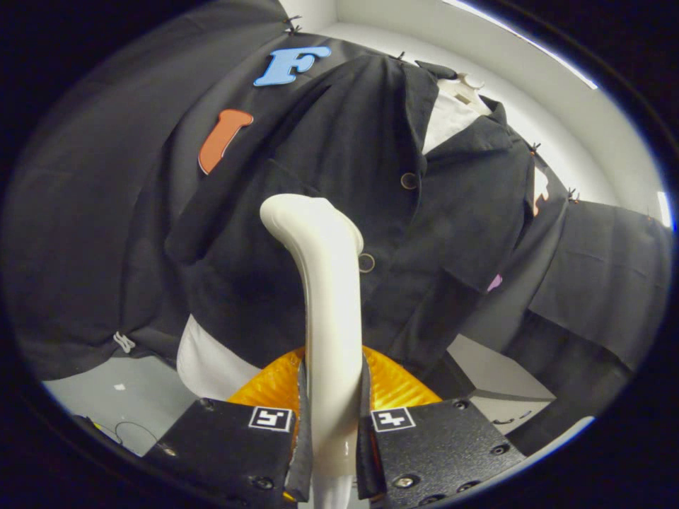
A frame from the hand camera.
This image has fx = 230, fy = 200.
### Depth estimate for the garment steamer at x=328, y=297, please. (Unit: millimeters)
121 mm from the camera.

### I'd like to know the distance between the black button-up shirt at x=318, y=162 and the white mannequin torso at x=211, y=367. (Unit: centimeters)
Somewhere around 30.7 cm.

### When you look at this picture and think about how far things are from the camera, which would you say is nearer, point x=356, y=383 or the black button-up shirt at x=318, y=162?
Point x=356, y=383 is closer to the camera.

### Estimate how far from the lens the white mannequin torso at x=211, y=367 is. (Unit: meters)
Roughly 0.224 m.

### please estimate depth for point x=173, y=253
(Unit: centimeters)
Roughly 25.5 cm from the viewpoint.

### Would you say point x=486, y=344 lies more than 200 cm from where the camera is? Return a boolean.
false

